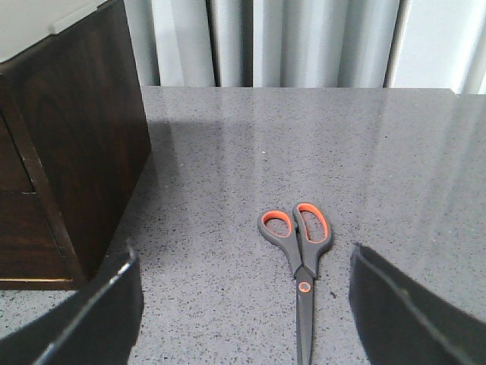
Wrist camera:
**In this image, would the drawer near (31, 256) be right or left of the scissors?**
left

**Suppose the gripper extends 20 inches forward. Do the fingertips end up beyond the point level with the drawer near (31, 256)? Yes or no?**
Yes

